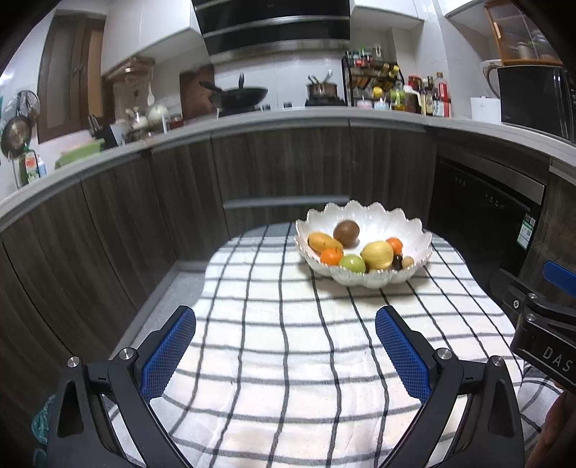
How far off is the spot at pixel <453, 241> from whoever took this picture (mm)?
699
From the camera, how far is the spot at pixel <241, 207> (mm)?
1017
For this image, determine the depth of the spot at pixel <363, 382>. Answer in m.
0.22
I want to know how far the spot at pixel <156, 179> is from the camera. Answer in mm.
966
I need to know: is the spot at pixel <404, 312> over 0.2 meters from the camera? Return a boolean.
true
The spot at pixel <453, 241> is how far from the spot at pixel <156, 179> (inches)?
55
